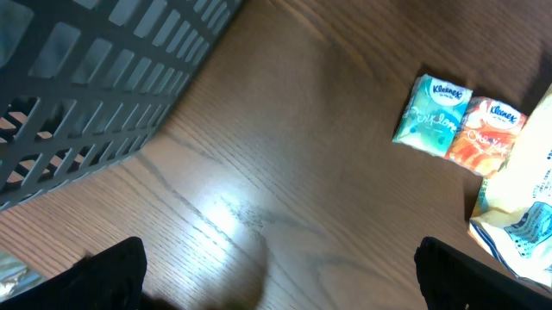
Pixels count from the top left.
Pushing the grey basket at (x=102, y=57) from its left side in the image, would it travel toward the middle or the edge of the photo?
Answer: the middle
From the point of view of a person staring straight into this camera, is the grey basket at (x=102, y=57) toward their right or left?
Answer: right
